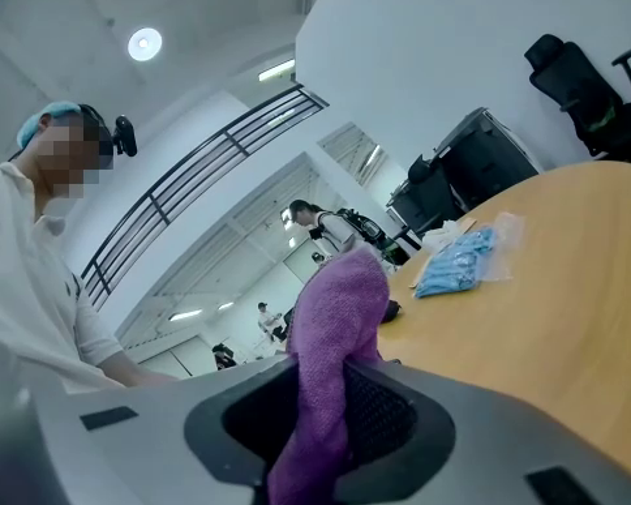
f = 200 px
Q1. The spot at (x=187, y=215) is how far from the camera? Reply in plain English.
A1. Close to 2.32 m.

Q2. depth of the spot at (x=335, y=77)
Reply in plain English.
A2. Its depth is about 2.21 m.

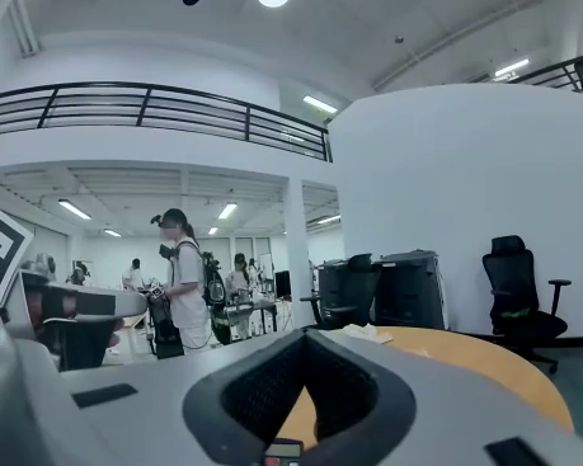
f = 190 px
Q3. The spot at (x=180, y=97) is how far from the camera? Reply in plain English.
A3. Close to 2.25 m.

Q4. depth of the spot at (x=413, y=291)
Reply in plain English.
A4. Its depth is about 1.37 m.

